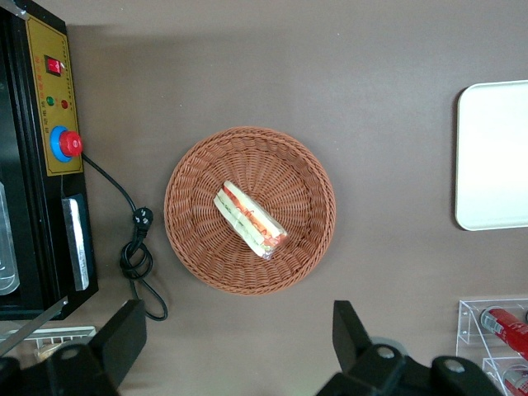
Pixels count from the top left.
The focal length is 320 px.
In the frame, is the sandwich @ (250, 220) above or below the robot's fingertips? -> Above.
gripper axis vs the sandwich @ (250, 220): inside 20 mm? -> No.
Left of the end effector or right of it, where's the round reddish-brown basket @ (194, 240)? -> left
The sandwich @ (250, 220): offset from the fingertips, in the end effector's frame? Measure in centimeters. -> 1.1 left, 3.3 down and 34.0 forward
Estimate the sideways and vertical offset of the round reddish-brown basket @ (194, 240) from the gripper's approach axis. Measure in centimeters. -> 11.8 left and 8.7 down
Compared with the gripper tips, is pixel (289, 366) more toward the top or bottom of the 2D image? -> Bottom.
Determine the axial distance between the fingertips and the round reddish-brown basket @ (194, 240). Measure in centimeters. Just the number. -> 41.6
